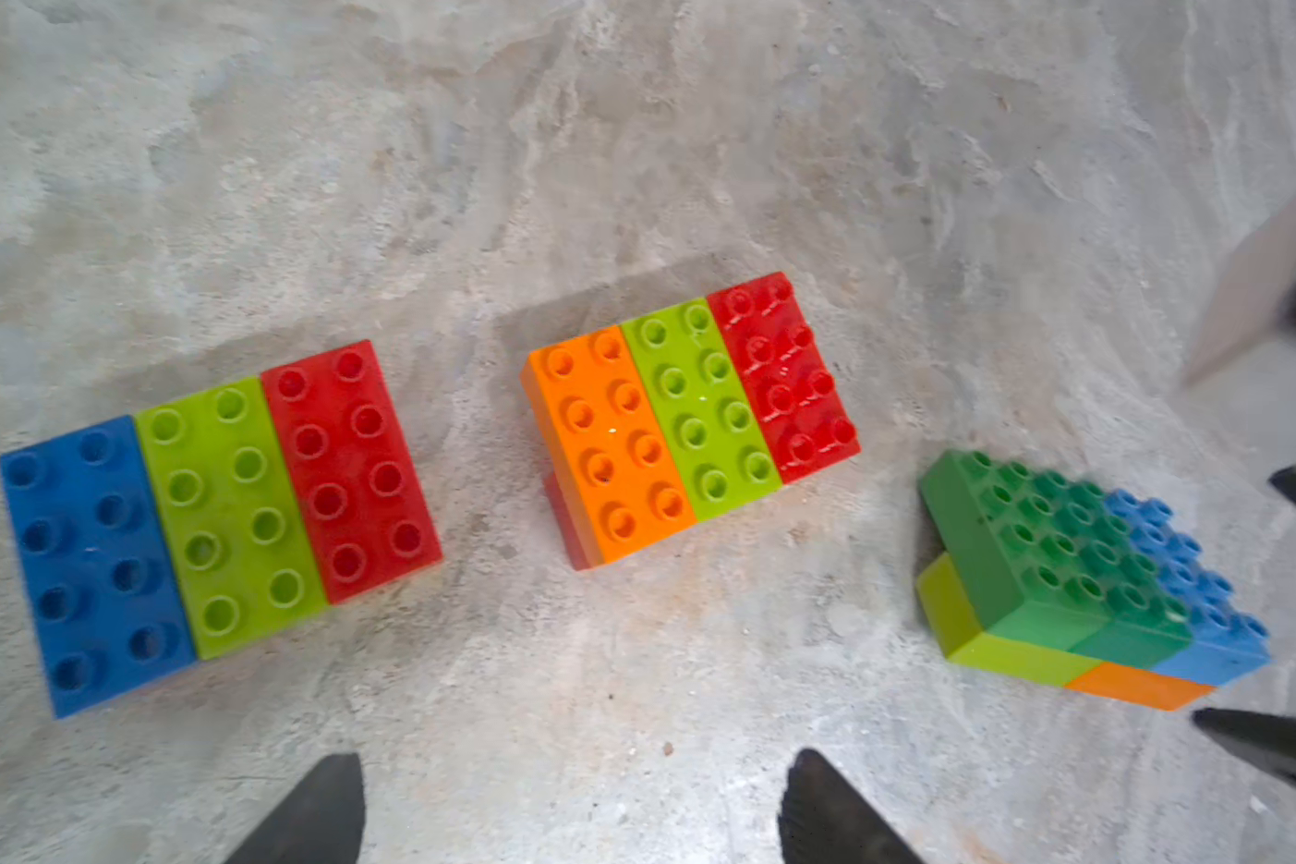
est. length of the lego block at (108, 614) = 6.2 centimeters
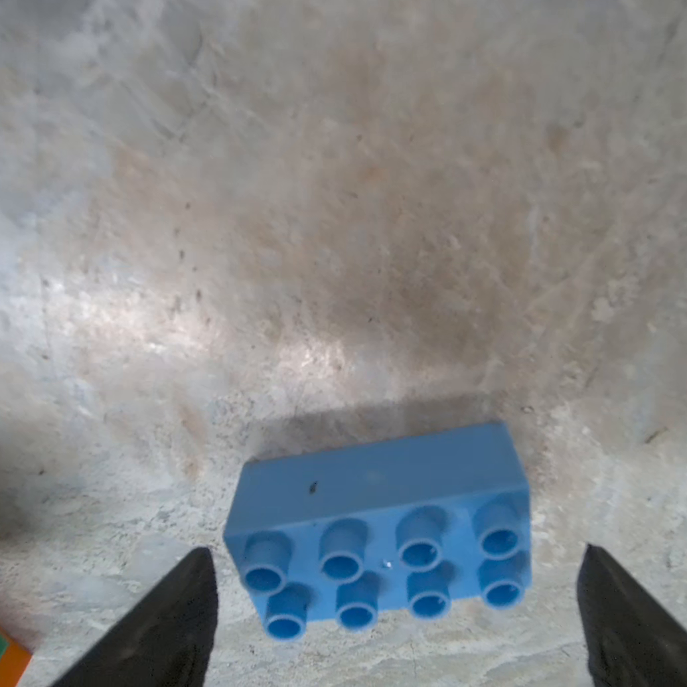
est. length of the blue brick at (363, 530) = 6.2 centimeters
